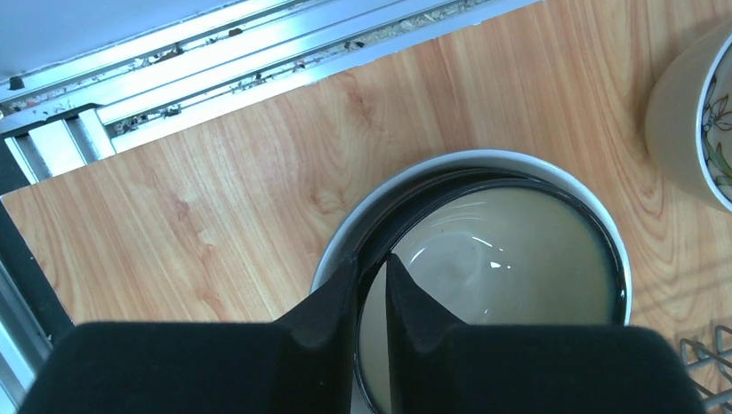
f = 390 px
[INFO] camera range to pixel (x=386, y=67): 22.2 cm
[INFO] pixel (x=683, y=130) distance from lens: 19.2 cm
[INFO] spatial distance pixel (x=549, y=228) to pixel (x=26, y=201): 28.0 cm
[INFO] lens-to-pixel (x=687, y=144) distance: 19.1 cm
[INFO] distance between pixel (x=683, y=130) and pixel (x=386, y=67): 15.9 cm
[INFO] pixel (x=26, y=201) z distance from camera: 21.4 cm
